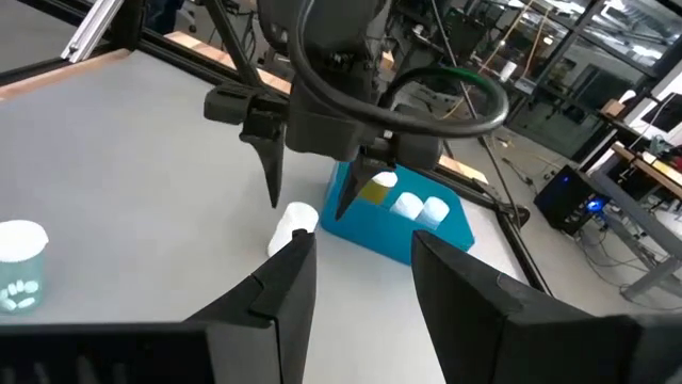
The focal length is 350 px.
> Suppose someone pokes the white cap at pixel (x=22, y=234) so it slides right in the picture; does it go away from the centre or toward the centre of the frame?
toward the centre
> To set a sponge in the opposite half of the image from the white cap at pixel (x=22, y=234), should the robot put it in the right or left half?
right
